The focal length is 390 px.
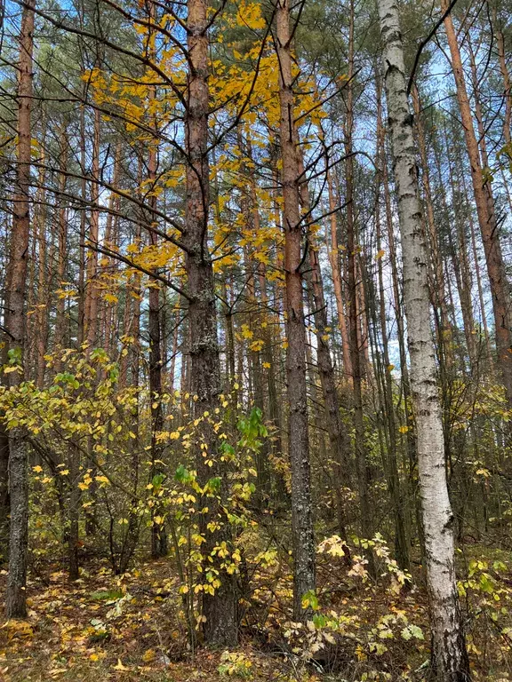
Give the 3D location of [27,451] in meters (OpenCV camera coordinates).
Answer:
(-2.53, 1.22, 4.34)

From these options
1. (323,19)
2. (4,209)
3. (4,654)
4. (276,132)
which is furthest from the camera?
(323,19)

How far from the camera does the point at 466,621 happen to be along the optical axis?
2.79 metres

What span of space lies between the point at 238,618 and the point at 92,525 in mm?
4543

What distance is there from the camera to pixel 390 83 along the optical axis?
282cm

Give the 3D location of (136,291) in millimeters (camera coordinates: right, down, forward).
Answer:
(-1864, -769, 6125)

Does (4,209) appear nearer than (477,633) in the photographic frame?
No

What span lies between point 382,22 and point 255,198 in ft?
9.00

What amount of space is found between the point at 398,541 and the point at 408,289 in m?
3.71

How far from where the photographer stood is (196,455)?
3188 millimetres

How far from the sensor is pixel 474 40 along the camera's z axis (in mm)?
10164

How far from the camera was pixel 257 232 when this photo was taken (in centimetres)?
492

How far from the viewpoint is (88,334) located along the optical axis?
27.4 ft

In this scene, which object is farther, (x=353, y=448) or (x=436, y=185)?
(x=436, y=185)

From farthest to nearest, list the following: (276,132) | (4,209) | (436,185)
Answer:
(436,185)
(276,132)
(4,209)

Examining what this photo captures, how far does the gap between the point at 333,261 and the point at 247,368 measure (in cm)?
382

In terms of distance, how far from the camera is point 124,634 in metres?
3.78

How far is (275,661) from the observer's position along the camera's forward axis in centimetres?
302

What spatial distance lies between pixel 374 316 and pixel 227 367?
14.5ft

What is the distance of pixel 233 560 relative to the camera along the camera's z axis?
10.7ft

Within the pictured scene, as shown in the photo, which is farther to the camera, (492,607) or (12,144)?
(12,144)

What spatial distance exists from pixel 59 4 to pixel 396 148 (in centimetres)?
608

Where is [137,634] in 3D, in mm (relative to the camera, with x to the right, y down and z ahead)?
(-1134, 2807, 3754)
